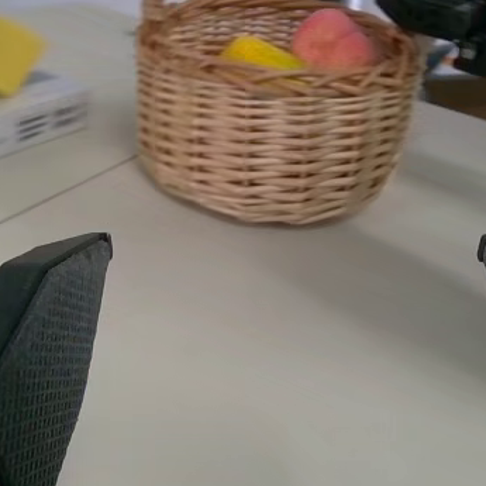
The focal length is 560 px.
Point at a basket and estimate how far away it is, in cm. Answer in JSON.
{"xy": [255, 144], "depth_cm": 32.3}
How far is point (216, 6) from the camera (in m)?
0.430
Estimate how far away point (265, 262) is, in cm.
32.5
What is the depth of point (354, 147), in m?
0.333
